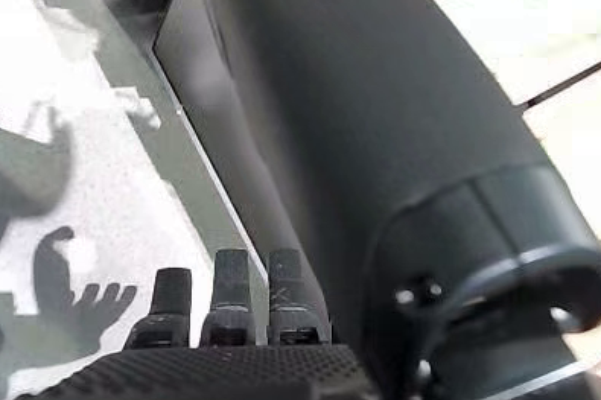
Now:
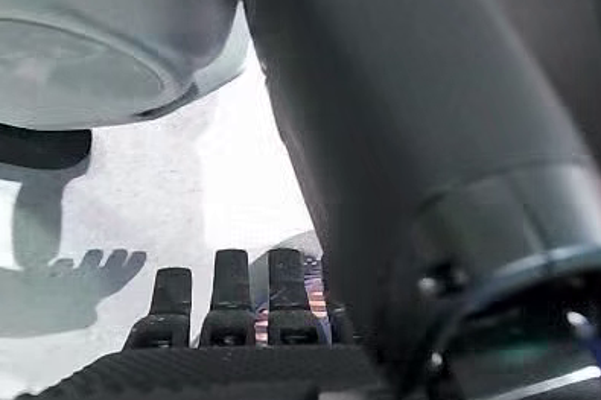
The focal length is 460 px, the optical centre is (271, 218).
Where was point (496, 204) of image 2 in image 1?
on the gripper
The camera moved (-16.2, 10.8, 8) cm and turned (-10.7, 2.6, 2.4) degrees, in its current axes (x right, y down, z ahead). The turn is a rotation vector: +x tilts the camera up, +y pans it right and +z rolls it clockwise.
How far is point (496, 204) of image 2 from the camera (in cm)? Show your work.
Match in image 1: it moves with the camera, so can't triangulate
Depth by eye ≈ 5.4 cm
